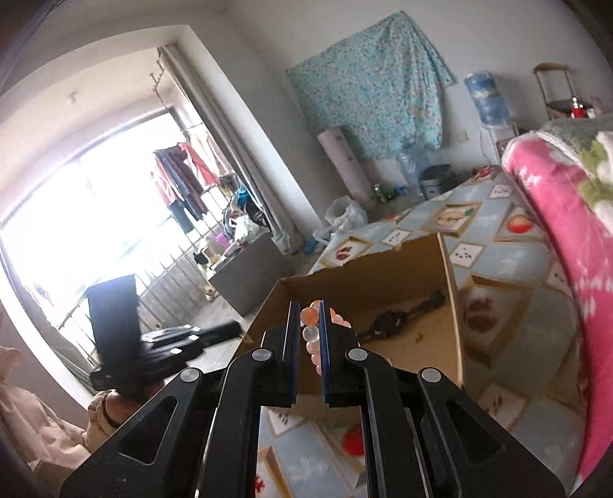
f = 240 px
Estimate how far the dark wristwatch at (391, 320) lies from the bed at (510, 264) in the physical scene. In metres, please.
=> Approximately 0.23 m
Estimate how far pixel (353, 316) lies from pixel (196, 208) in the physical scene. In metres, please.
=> Approximately 2.03 m
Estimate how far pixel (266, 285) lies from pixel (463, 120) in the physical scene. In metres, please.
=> Approximately 2.00 m
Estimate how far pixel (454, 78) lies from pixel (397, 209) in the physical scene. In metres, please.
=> Approximately 1.19 m
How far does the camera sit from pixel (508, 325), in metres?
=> Approximately 0.22 m
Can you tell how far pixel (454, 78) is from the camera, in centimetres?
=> Approximately 114 cm
